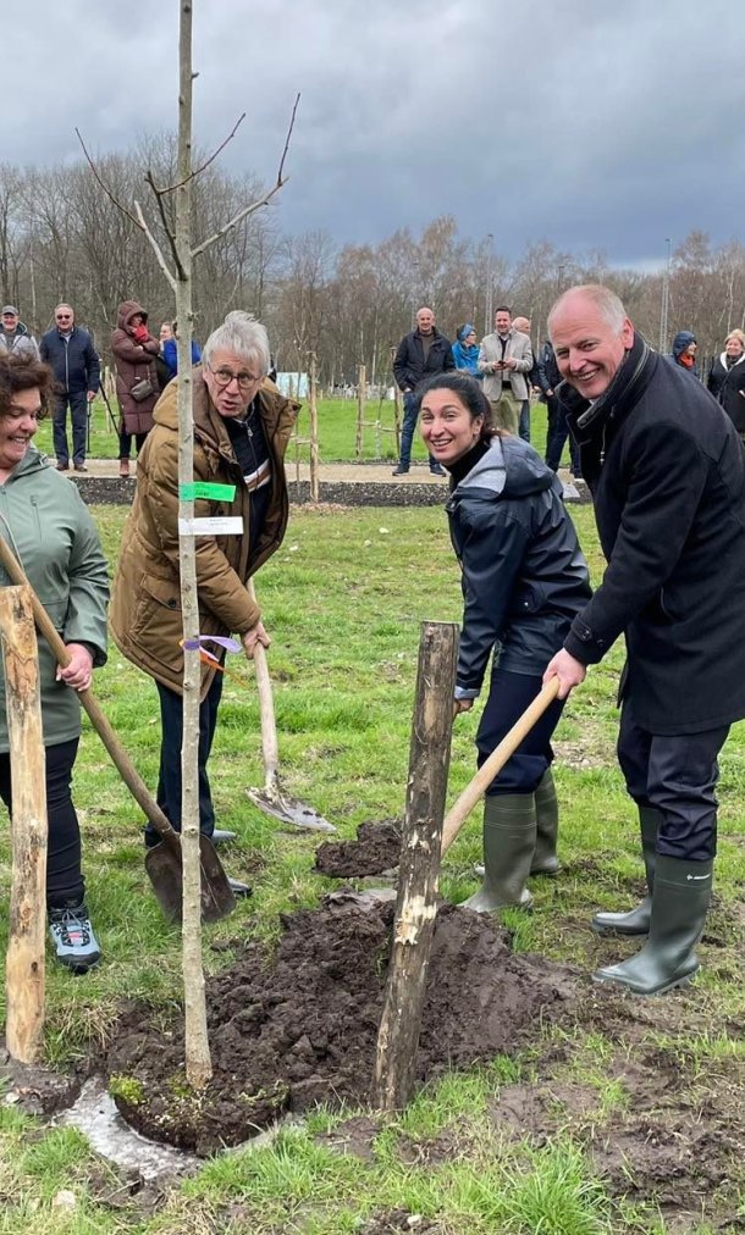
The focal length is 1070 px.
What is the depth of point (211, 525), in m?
2.768
